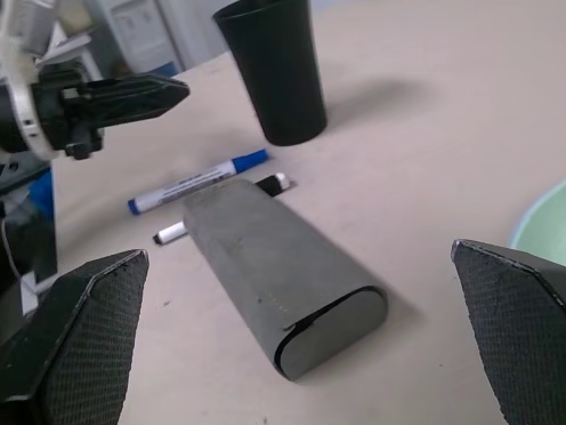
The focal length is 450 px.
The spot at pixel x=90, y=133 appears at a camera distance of 13.2 inches.
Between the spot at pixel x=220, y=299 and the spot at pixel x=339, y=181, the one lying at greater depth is the spot at pixel x=339, y=181.
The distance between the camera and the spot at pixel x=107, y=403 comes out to 2.9 inches.
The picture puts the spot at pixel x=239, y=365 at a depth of 8.8 inches.
